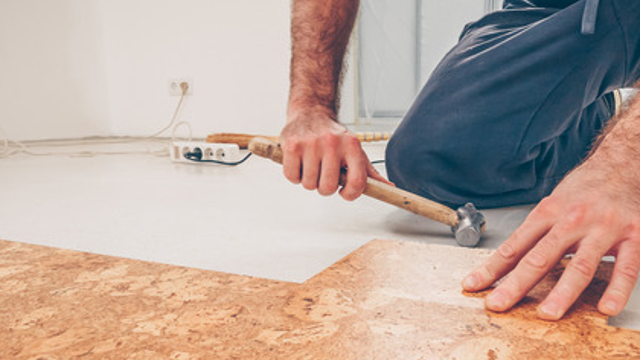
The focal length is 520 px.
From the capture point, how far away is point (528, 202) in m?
1.42

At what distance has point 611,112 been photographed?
160 centimetres

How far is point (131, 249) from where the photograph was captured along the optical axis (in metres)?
1.07

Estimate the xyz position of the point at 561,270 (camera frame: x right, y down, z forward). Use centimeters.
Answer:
(39, 15, 79)

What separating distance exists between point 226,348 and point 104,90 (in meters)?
3.94

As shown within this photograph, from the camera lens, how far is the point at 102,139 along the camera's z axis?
3.99 m

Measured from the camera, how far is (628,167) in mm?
650

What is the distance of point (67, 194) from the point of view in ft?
5.76

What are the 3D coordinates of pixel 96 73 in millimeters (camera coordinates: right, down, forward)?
(-1585, -752, 4100)

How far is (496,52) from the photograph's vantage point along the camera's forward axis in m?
1.31

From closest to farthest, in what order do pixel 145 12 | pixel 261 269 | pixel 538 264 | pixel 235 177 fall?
pixel 538 264 < pixel 261 269 < pixel 235 177 < pixel 145 12

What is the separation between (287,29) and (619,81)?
240 cm

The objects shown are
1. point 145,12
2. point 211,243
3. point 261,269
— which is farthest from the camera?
point 145,12

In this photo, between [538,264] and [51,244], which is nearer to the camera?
[538,264]

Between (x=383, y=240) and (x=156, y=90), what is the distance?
130 inches

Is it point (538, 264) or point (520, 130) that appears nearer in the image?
point (538, 264)

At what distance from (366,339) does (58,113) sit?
12.7 feet

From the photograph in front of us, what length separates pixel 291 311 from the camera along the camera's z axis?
678 millimetres

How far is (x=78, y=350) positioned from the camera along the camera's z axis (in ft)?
1.97

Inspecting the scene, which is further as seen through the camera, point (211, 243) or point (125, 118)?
point (125, 118)

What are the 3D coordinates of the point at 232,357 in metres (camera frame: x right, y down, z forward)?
(-0.09, 0.19, 0.56)

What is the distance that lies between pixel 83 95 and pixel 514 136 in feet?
11.7

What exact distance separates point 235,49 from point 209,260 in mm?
2832
